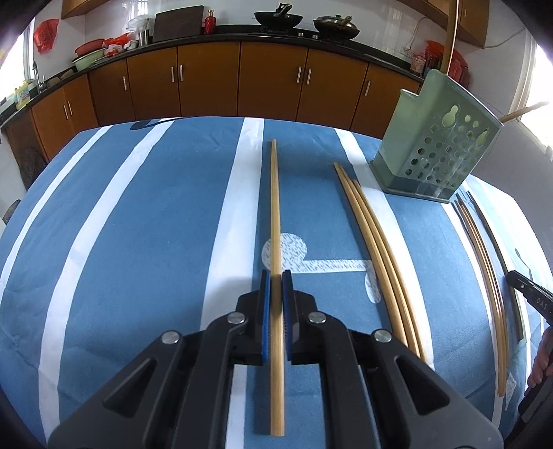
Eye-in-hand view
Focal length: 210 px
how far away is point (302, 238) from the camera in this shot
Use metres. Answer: 0.16
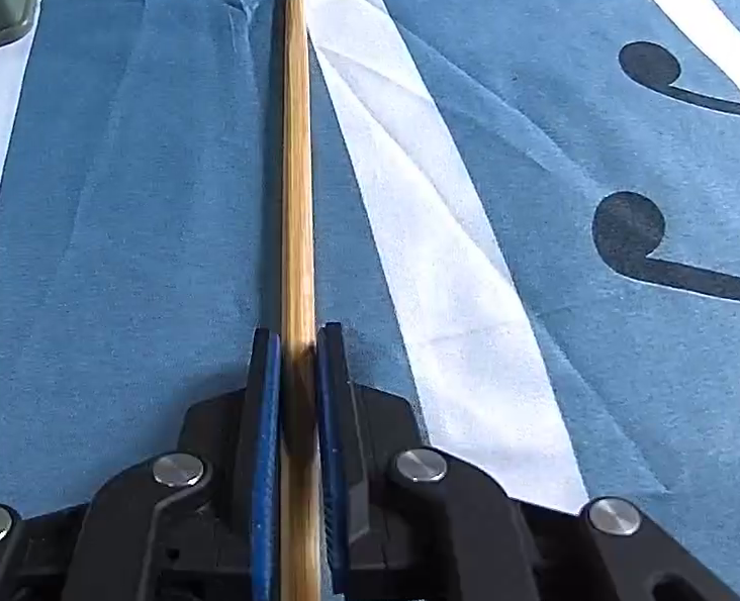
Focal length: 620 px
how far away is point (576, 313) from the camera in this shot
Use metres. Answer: 0.14
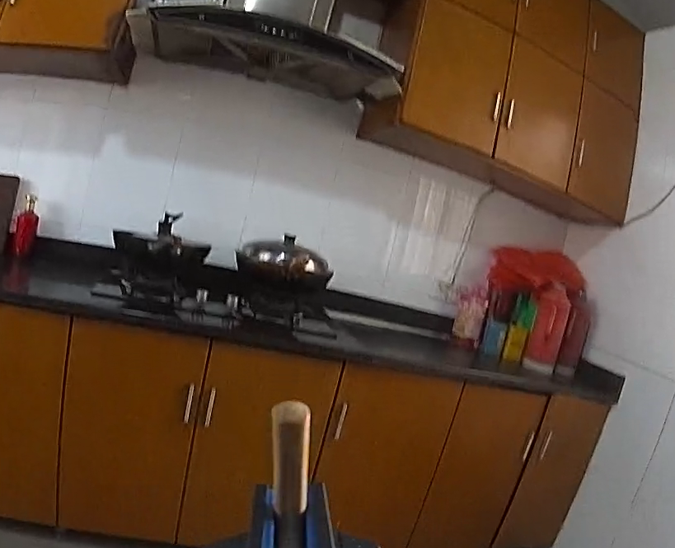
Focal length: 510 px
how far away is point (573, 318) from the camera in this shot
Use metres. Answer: 1.90
